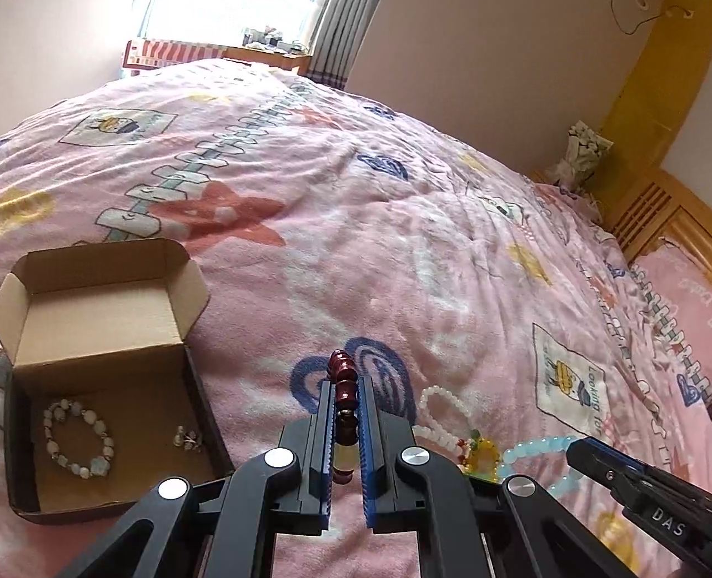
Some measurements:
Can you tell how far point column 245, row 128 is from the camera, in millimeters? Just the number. 608
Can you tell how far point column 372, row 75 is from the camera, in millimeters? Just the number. 1639
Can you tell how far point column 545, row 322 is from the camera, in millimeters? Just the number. 513
